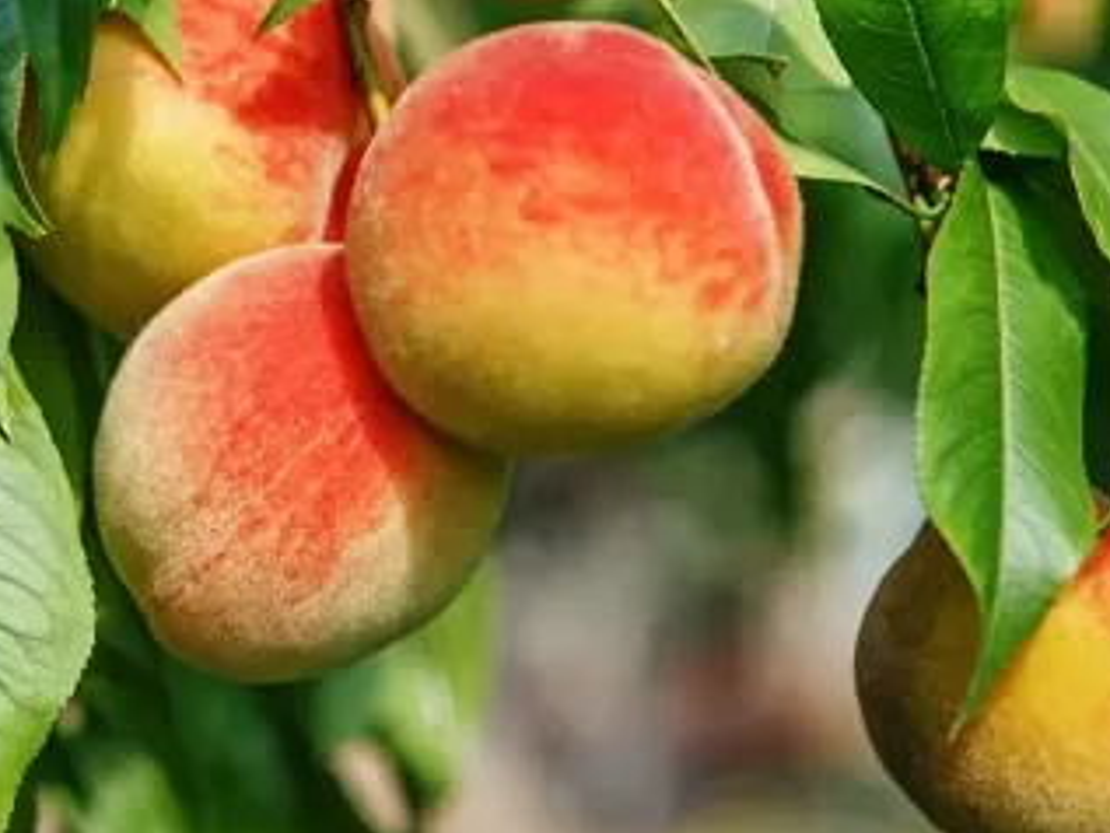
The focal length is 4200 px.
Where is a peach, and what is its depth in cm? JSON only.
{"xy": [572, 243], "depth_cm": 64.5}
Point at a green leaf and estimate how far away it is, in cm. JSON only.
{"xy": [1003, 411], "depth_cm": 65.3}
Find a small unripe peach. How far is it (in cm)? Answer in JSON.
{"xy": [281, 481], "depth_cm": 66.6}
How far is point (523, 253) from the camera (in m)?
0.647
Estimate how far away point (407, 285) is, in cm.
65.4
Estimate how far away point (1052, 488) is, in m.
0.650
